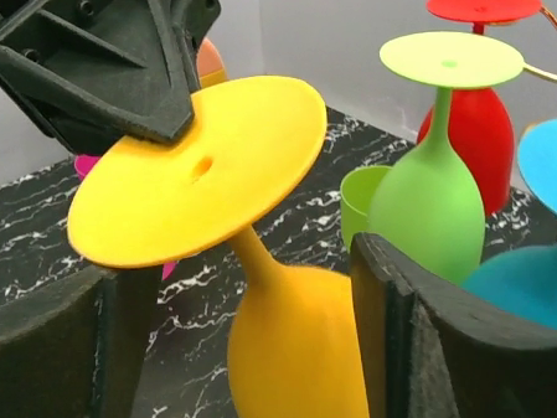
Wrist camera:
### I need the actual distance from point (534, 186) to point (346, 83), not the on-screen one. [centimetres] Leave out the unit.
77.7

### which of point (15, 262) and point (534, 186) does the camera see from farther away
point (15, 262)

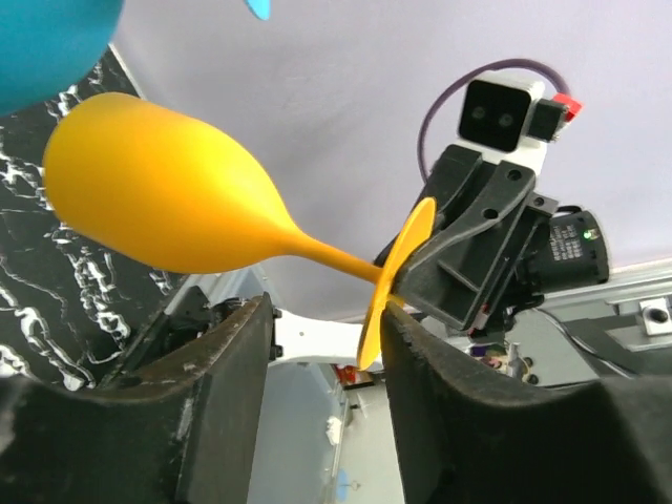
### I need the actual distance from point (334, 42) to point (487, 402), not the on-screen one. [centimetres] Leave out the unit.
57.6

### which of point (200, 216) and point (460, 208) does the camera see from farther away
point (460, 208)

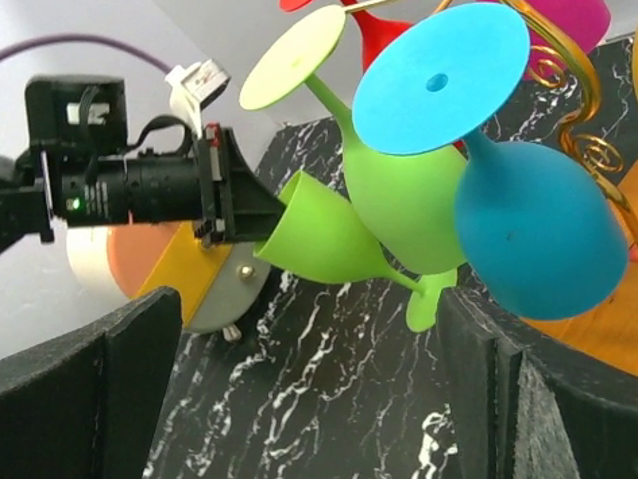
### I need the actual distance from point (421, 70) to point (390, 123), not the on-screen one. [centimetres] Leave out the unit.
2.8

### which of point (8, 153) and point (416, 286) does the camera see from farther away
point (8, 153)

